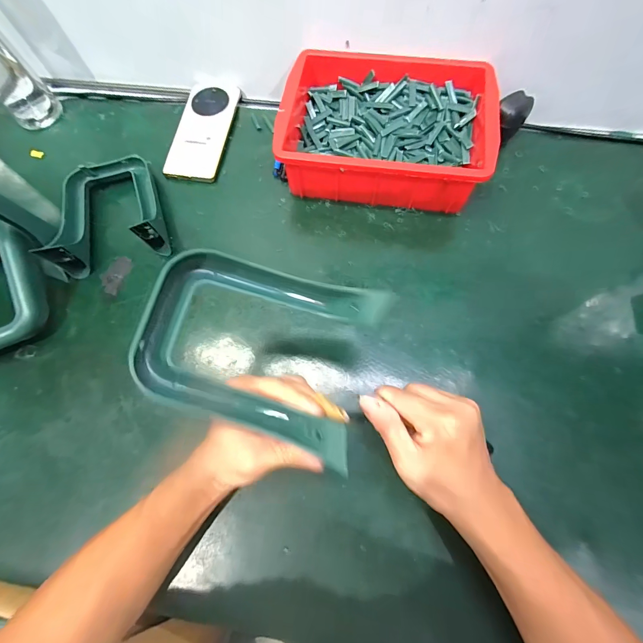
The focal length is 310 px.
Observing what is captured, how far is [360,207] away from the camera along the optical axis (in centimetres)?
40.2

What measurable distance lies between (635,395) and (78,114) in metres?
0.813

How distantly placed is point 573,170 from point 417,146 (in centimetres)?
21.0

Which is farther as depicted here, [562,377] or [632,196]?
[632,196]

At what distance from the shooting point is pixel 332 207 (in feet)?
1.323

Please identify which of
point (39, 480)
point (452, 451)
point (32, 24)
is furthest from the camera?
point (32, 24)

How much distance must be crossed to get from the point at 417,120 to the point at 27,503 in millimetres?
623

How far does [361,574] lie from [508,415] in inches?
8.20

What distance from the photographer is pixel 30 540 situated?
30.1cm

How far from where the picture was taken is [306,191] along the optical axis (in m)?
0.392

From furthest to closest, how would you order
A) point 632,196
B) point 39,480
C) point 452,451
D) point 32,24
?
point 32,24
point 632,196
point 39,480
point 452,451

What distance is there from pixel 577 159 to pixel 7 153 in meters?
0.804

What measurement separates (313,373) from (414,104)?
370 millimetres

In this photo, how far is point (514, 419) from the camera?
0.313 m

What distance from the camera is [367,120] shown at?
0.404 m

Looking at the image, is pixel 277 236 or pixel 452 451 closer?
pixel 452 451

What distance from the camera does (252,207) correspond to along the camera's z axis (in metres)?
0.409

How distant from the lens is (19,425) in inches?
13.08

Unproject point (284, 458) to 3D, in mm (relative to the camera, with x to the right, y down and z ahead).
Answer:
(-28, 104, 232)

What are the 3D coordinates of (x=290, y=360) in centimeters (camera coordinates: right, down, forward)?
(-3.4, 4.3, 33.9)

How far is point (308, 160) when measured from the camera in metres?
0.361

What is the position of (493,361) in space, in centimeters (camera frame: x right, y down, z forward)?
(18.5, 4.3, 33.0)
